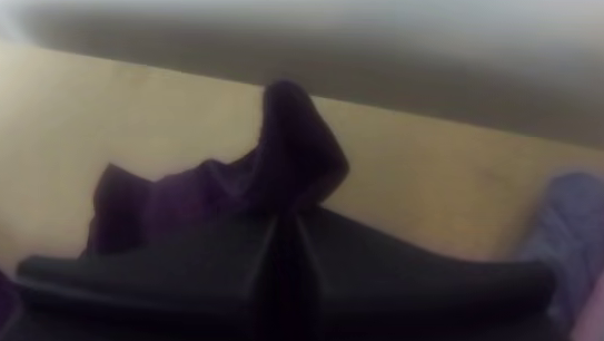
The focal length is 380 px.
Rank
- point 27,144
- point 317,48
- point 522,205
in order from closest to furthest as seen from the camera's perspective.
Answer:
point 522,205 → point 27,144 → point 317,48

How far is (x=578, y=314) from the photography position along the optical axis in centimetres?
15.1

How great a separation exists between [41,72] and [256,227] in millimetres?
365

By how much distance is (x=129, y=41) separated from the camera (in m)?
0.609

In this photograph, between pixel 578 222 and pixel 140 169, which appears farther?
pixel 140 169

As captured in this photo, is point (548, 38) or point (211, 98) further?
point (548, 38)

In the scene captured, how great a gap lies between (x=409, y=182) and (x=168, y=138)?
175 mm

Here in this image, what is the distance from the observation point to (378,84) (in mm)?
521

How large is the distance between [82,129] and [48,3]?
0.526 m

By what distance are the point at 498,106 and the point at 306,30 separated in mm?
291

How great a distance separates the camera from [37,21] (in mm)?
654

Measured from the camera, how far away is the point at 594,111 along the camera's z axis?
431 mm

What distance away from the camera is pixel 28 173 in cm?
26.5

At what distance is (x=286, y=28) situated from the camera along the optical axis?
1.570 feet

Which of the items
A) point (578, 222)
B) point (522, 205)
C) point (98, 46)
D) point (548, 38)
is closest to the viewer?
point (578, 222)

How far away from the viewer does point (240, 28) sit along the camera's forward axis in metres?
0.502

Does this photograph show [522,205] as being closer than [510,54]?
Yes

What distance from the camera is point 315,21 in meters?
0.453

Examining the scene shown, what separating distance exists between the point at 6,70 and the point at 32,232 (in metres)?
0.216

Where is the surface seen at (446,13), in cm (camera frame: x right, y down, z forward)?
(16.6, -17.1, 38.4)

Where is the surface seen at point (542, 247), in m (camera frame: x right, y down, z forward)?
(0.137, 0.050, 0.186)

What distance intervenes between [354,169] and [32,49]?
0.368 meters

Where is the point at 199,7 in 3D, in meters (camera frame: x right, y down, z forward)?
(-0.144, -0.226, 0.488)
